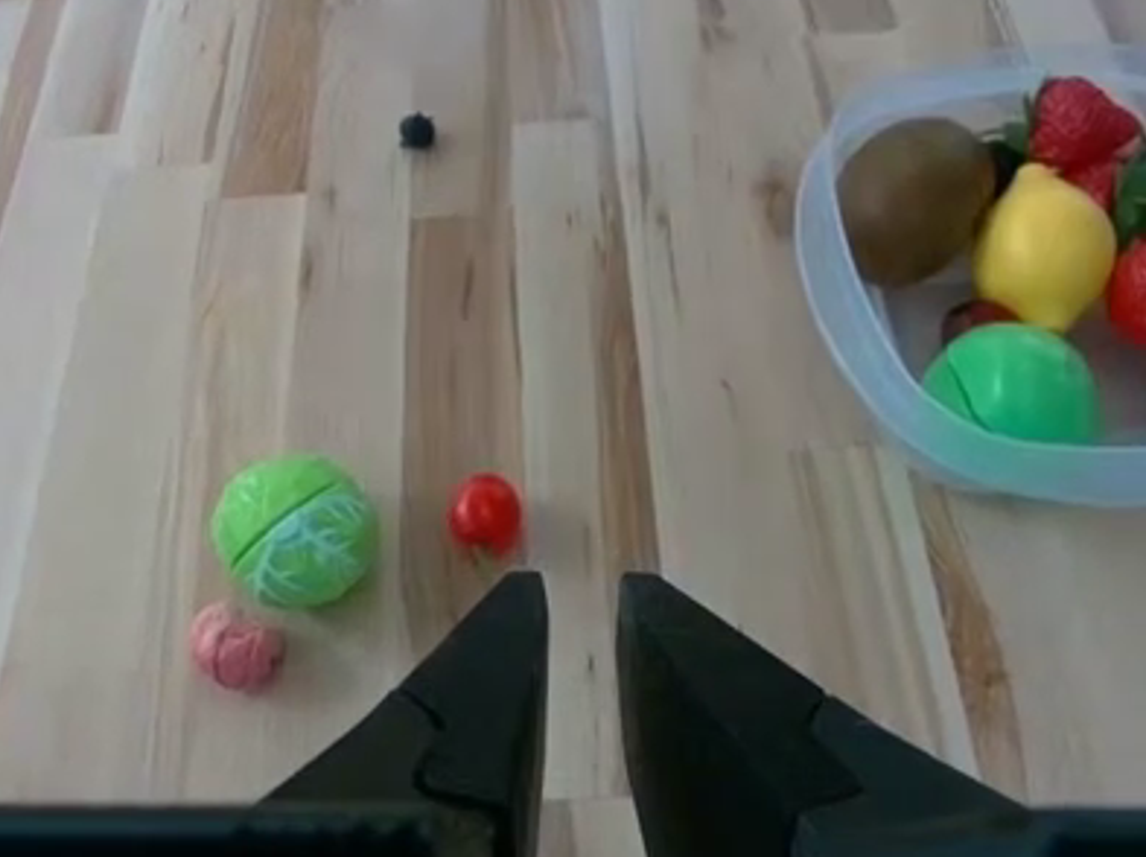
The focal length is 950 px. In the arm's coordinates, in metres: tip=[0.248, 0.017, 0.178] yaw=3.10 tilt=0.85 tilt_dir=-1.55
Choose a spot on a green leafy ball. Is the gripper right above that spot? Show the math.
Green leafy ball: at (293, 534)
Where the gripper would land: (602, 832)
Offset right in the image ≈ -0.086 m
Offset up in the image ≈ 0.078 m
Image right, in the arm's axes = (cos(yaw), sin(yaw)) = (cos(3.10), sin(3.10)) = (-0.999, 0.042)
Image up, in the arm's axes = (-sin(yaw), cos(yaw)) = (-0.042, -0.999)
Move = offset right × image right + offset up × image up = -0.086 × (-0.999, 0.042) + 0.078 × (-0.042, -0.999) = (0.083, -0.082) m
Goal = tip + move = (0.248, 0.017) + (0.083, -0.082) = (0.331, -0.065) m
Length of the move = √(0.083² + (-0.082)²) = 0.117 m
Lined up (within 0.02 m)? 0.117 ≥ 0.02, so no
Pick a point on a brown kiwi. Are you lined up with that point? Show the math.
Brown kiwi: at (914, 193)
Where the gripper would land: (602, 832)
Offset right in the image ≈ 0.114 m
Offset up in the image ≈ 0.192 m
Image right, in the arm's axes = (cos(yaw), sin(yaw)) = (cos(3.10), sin(3.10)) = (-0.999, 0.042)
Image up, in the arm's axes = (-sin(yaw), cos(yaw)) = (-0.042, -0.999)
Move = offset right × image right + offset up × image up = 0.114 × (-0.999, 0.042) + 0.192 × (-0.042, -0.999) = (-0.122, -0.187) m
Goal = tip + move = (0.248, 0.017) + (-0.122, -0.187) = (0.126, -0.170) m
Length of the move = √((-0.122)² + (-0.187)²) = 0.223 m
Lined up (within 0.02 m)? 0.223 ≥ 0.02, so no
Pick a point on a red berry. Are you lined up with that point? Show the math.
Red berry: at (482, 511)
Where the gripper would land: (602, 832)
Offset right in the image ≈ -0.033 m
Offset up in the image ≈ 0.094 m
Image right, in the arm's axes = (cos(yaw), sin(yaw)) = (cos(3.10), sin(3.10)) = (-0.999, 0.042)
Image up, in the arm's axes = (-sin(yaw), cos(yaw)) = (-0.042, -0.999)
Move = offset right × image right + offset up × image up = -0.033 × (-0.999, 0.042) + 0.094 × (-0.042, -0.999) = (0.029, -0.095) m
Goal = tip + move = (0.248, 0.017) + (0.029, -0.095) = (0.277, -0.078) m
Length of the move = √(0.029² + (-0.095)²) = 0.099 m
Lined up (within 0.02 m)? 0.099 ≥ 0.02, so no
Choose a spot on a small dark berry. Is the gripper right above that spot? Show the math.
Small dark berry: at (421, 129)
Where the gripper would land: (602, 832)
Offset right in the image ≈ -0.061 m
Offset up in the image ≈ 0.274 m
Image right, in the arm's axes = (cos(yaw), sin(yaw)) = (cos(3.10), sin(3.10)) = (-0.999, 0.042)
Image up, in the arm's axes = (-sin(yaw), cos(yaw)) = (-0.042, -0.999)
Move = offset right × image right + offset up × image up = -0.061 × (-0.999, 0.042) + 0.274 × (-0.042, -0.999) = (0.049, -0.276) m
Goal = tip + move = (0.248, 0.017) + (0.049, -0.276) = (0.297, -0.259) m
Length of the move = √(0.049² + (-0.276)²) = 0.280 m
Lined up (within 0.02 m)? 0.280 ≥ 0.02, so no
